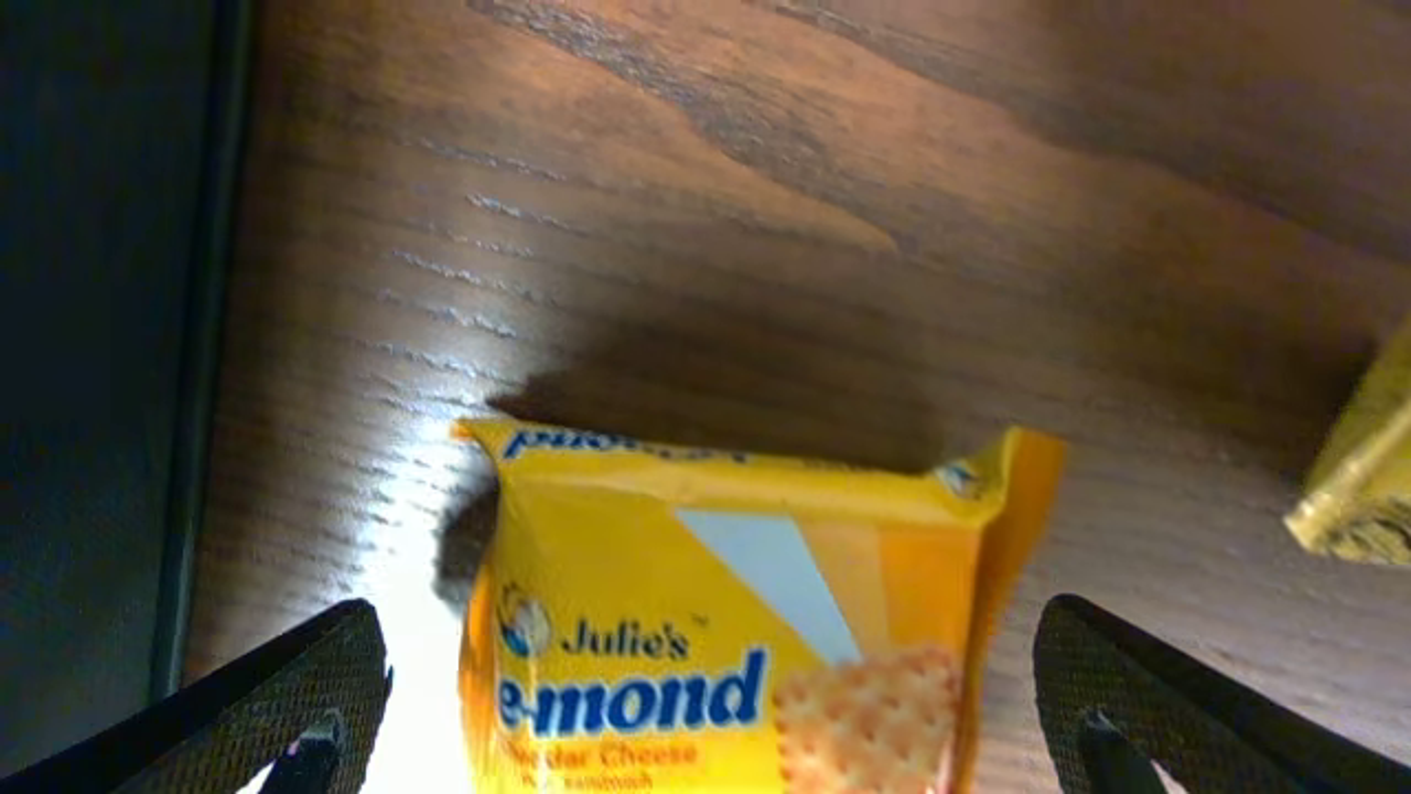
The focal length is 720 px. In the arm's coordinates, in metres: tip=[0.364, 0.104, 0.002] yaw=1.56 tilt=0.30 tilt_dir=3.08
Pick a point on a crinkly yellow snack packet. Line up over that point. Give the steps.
Crinkly yellow snack packet: pixel (737, 603)
Where the gripper would land: (697, 656)
Error right in the image ≈ 0.005 m
Error up in the image ≈ 0.011 m
Image right, in the arm's axes = (cos(yaw), sin(yaw)) = (cos(1.56), sin(1.56)) = (0.011, 1.000)
Image up, in the arm's axes = (-sin(yaw), cos(yaw)) = (-1.000, 0.011)
Move = error right × image right + error up × image up = 0.005 × (0.011, 1.000) + 0.011 × (-1.000, 0.011) = (-0.011, 0.005) m
New position = tip + move = (0.364, 0.104) + (-0.011, 0.005) = (0.353, 0.109) m
Distance to move = √((-0.011)² + 0.005²) = 0.012 m
Lined up already (within 0.02 m)? 0.012 < 0.02, so yes
